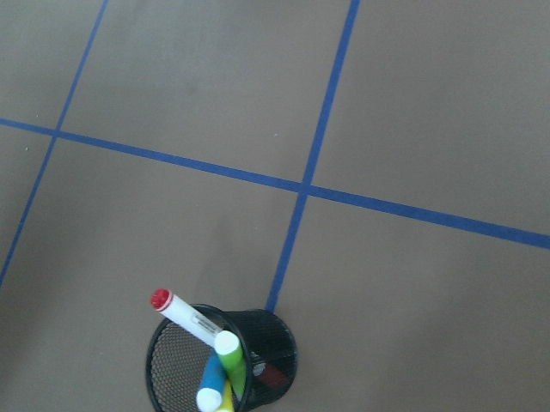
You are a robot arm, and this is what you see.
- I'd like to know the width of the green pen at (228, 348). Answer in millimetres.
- 15mm
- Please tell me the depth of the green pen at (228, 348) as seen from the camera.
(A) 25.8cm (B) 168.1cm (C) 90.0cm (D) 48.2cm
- A
